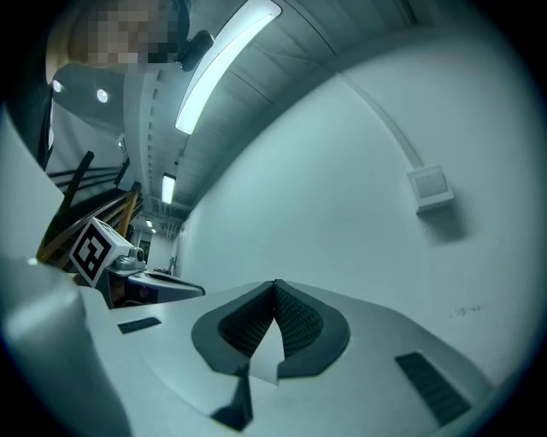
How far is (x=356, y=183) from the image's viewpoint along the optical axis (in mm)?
320

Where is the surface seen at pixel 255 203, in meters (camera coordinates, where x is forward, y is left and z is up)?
(0.688, 0.104, 0.081)

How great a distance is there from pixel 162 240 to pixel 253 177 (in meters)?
5.09

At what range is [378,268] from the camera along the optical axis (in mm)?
233

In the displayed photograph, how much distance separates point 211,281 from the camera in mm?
876

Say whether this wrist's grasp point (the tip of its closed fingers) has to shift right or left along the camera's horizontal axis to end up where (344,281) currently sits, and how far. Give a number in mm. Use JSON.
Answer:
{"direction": "right", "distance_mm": 182}

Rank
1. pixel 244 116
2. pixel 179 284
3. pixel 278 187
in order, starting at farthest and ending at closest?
pixel 244 116 > pixel 278 187 > pixel 179 284

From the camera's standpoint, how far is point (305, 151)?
50.4 cm

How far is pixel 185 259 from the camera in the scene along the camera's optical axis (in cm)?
182.7

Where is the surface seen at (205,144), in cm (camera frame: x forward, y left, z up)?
(144.2, 90.1, 97.1)

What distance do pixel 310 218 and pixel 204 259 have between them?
1111 mm

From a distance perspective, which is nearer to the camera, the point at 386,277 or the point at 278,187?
the point at 386,277

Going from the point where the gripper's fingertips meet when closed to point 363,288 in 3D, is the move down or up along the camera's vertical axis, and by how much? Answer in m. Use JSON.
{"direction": "down", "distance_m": 0.110}

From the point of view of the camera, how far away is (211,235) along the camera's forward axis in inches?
43.85

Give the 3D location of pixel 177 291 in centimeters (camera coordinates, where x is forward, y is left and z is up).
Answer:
(12.9, 12.4, -9.3)

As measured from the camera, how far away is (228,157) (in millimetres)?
1443

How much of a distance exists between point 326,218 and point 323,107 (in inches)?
22.03

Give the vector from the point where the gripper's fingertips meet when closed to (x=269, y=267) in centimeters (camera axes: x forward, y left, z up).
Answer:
(37.8, 1.1, -13.8)

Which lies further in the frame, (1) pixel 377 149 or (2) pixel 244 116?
(2) pixel 244 116

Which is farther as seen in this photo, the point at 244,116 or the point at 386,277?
the point at 244,116

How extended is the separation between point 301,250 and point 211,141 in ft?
5.66

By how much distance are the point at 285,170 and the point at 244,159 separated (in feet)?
1.95

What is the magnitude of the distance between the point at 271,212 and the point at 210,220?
941mm

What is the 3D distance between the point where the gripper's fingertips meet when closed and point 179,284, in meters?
0.14

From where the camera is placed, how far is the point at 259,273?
517 mm

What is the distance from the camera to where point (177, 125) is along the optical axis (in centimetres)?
83.0

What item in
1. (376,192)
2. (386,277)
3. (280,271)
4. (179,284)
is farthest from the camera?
(280,271)
